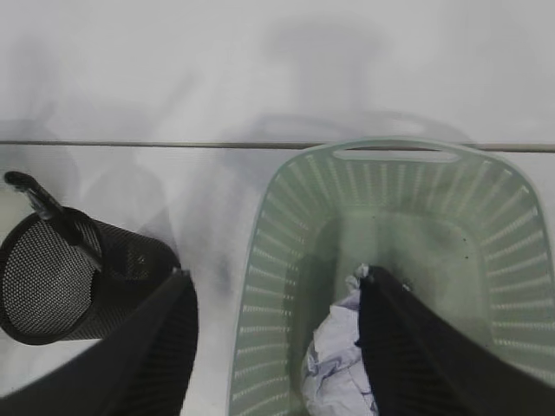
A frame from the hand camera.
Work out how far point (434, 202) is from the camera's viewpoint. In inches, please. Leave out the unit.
11.8
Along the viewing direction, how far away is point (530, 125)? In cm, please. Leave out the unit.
31.6
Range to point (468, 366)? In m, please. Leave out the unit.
0.072
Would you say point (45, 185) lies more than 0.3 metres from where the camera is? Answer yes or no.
Yes
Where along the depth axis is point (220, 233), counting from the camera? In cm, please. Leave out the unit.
35.4
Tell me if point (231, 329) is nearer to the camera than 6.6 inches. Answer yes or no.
No
